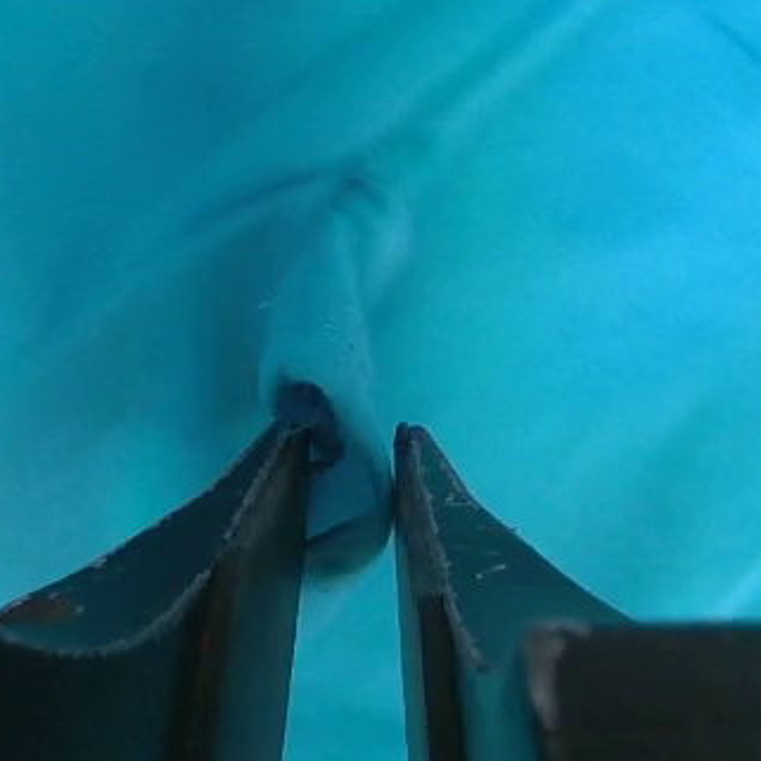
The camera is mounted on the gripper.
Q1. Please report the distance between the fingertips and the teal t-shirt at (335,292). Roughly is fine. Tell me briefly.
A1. Looks like 1 inch.

